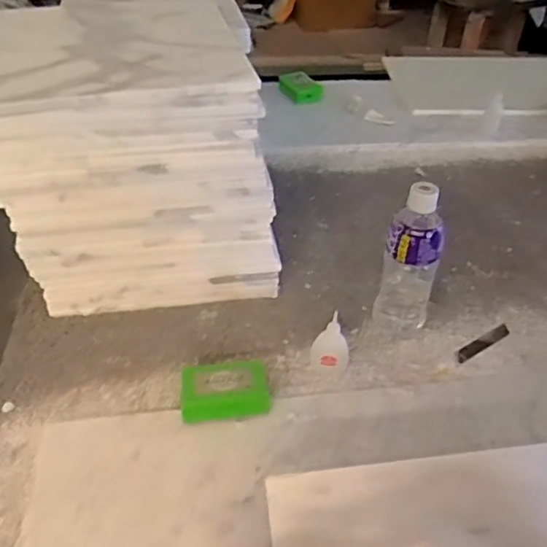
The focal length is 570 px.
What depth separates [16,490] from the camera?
1.848 ft

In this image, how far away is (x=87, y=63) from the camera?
0.638m

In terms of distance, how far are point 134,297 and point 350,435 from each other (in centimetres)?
33.9

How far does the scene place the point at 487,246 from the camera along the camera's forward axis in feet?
2.855

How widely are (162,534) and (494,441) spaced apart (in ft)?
1.166

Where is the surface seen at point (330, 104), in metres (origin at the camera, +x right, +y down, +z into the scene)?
(0.120, -0.354, 1.201)

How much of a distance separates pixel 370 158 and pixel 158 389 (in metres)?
0.607

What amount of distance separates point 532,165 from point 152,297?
73.9 cm

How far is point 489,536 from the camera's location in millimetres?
479

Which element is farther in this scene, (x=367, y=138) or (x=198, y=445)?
(x=367, y=138)

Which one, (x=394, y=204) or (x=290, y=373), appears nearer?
(x=290, y=373)

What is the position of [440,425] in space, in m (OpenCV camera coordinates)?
(0.183, 0.166, 0.626)

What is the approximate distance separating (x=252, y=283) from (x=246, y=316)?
4.7 centimetres

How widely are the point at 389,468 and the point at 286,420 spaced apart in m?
0.149

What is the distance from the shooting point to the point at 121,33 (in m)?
0.707

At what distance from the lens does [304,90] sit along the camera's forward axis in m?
1.230

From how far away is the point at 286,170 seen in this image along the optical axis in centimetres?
105.2

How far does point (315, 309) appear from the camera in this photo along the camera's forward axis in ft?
2.565

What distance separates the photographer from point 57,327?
0.742 meters

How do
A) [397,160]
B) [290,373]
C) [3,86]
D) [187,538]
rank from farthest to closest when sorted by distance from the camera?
[397,160], [290,373], [3,86], [187,538]

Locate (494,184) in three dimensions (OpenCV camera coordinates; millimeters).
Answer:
(389, -156, 1009)

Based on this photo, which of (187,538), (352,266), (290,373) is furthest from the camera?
(352,266)

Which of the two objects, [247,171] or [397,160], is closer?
[247,171]
